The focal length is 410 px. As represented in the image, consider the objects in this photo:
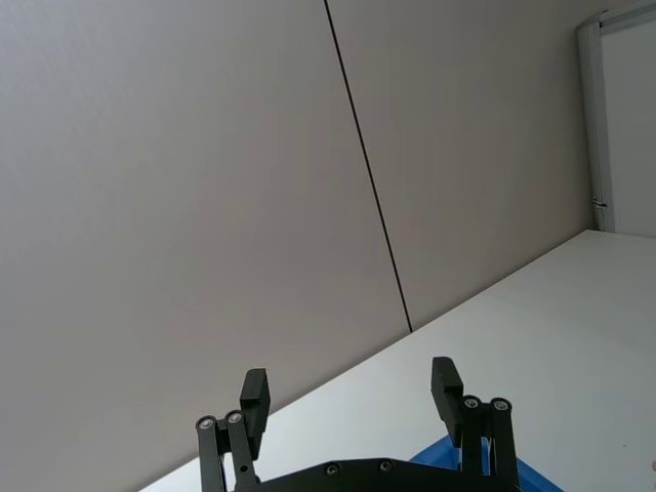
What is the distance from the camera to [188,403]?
1.606 ft

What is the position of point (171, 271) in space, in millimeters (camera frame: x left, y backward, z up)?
(180, -460, -35)

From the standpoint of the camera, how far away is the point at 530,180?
0.689 metres

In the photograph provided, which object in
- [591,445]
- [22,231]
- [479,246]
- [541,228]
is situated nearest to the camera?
[591,445]

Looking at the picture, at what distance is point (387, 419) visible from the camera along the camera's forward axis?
0.462 m

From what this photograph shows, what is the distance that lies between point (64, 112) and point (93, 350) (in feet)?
0.815

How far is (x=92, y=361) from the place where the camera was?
1.431 feet

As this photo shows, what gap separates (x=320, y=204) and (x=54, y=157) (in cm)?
29.4

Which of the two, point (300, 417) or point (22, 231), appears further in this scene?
point (300, 417)

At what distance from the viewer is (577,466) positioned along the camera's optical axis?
1.149ft

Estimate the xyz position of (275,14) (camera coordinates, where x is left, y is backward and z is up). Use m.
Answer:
(0.064, -0.467, 0.262)

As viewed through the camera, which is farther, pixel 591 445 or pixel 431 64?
pixel 431 64

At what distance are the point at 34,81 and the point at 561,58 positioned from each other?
746 mm

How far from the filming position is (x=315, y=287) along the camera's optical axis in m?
0.545

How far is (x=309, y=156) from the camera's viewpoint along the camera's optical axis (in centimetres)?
51.2

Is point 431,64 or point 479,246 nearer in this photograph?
point 431,64

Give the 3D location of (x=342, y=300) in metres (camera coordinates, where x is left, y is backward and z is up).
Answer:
(-0.018, -0.567, -0.085)

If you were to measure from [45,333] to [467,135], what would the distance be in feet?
1.972

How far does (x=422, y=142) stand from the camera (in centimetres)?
58.4

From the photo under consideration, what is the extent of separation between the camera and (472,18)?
582mm

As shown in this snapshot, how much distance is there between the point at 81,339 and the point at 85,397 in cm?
6.6

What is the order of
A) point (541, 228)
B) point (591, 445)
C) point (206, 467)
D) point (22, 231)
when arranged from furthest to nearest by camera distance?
point (541, 228) > point (22, 231) > point (591, 445) > point (206, 467)

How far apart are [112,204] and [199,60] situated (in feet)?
0.594
